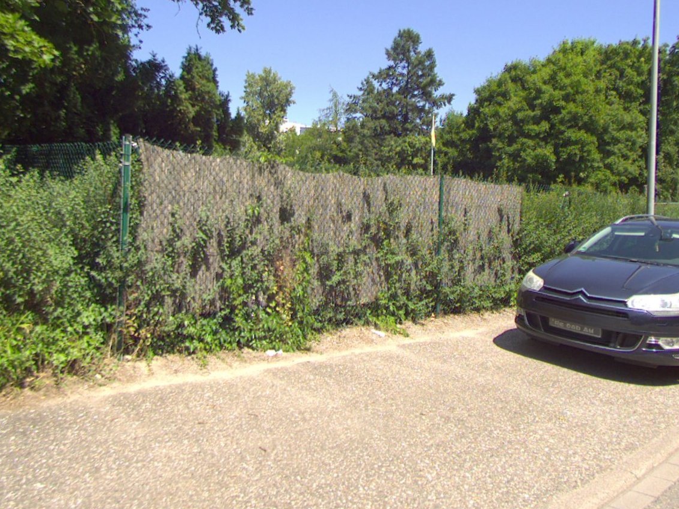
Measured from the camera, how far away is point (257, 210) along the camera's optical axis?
5655mm

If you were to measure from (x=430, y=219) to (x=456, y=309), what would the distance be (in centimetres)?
139

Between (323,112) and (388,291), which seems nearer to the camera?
(388,291)

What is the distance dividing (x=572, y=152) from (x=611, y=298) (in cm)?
3429

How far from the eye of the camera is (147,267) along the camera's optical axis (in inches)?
195

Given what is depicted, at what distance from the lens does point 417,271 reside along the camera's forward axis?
743 cm

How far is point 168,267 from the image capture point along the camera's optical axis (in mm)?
5049

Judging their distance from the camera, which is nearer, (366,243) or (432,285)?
(366,243)

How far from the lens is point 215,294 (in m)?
5.31

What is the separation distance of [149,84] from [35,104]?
1563mm

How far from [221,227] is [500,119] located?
42618mm

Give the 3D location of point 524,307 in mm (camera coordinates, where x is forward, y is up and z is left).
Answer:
(6442, -533, -1926)

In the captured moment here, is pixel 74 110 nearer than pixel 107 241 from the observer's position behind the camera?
No

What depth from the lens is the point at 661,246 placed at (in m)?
7.15

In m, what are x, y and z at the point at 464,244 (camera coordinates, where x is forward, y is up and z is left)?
(8.07, 0.14, -1.65)

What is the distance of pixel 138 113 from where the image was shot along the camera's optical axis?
9077 millimetres

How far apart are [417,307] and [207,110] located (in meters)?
3.84

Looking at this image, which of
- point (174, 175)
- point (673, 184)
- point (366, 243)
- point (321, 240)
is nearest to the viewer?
point (174, 175)

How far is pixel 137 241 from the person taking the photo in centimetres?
490

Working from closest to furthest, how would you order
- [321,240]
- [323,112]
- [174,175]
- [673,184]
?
1. [174,175]
2. [321,240]
3. [673,184]
4. [323,112]

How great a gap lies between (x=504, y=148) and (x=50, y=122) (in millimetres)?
36746

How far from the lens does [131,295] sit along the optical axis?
4.83 meters

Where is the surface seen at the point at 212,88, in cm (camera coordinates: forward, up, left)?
(798, 219, 174)
